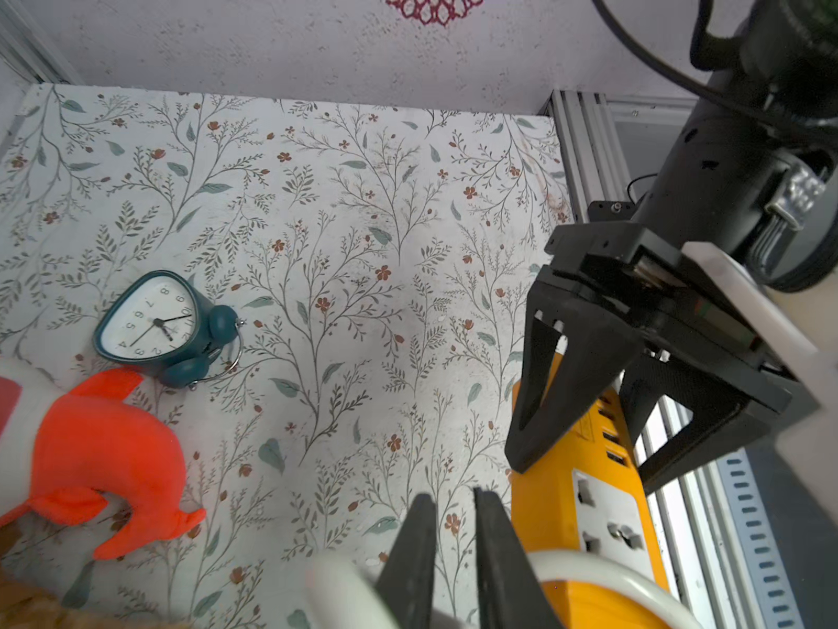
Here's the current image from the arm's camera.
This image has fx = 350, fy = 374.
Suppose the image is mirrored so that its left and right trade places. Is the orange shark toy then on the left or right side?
right
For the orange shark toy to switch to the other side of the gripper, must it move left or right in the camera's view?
right
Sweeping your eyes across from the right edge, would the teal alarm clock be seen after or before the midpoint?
after
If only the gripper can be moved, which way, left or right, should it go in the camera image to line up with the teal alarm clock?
left
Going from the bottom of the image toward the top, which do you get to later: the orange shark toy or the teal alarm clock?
the teal alarm clock
